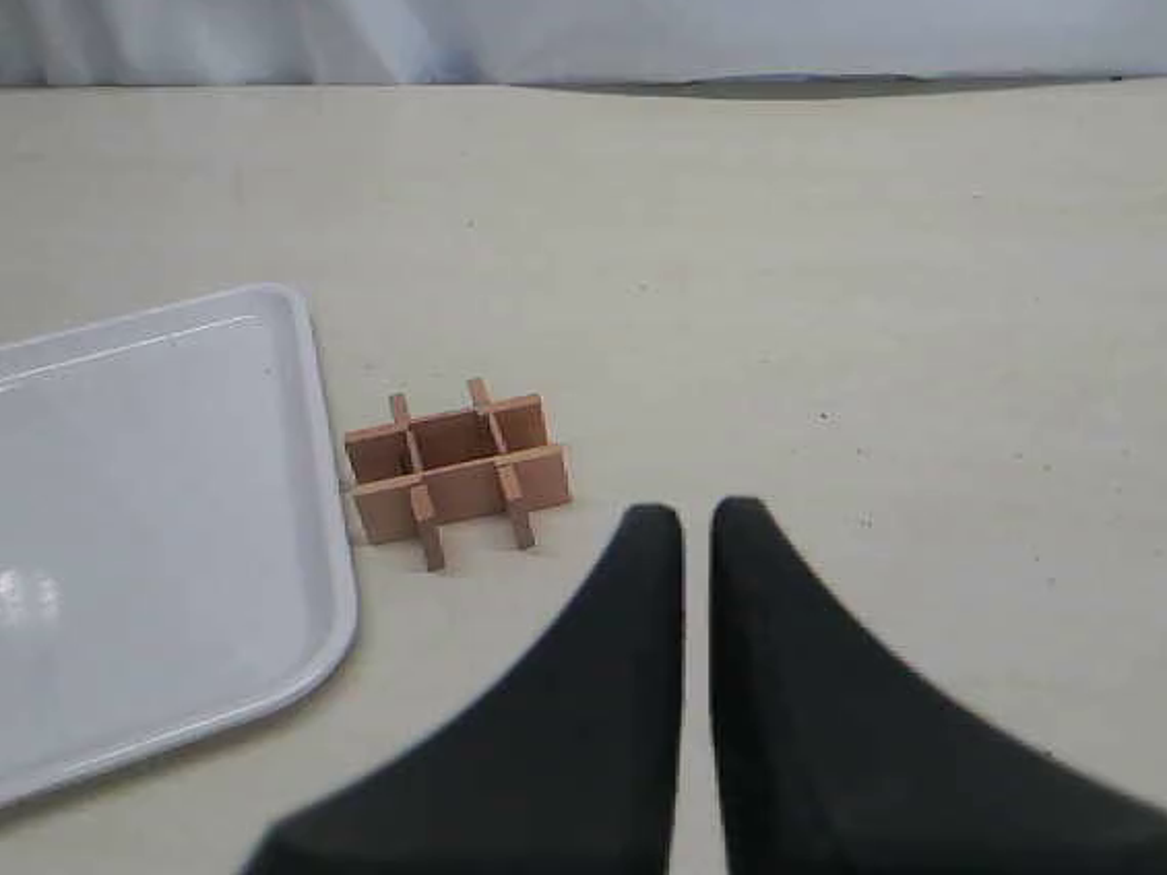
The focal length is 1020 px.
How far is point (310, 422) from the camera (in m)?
0.419
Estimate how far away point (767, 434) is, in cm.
40.3
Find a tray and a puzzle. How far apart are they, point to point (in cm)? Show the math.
Tray: at (178, 587), depth ≈ 36.3 cm
Puzzle: at (515, 481), depth ≈ 36.4 cm
Offset in the image plane ≈ 12.4 cm
Depth offset = 36.4 - 36.3 = 0.1 cm
Straight-line distance = √(offset in the image plane² + depth offset²) = √(12.4² + 0.1²) = 12.4 cm
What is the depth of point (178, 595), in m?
0.360
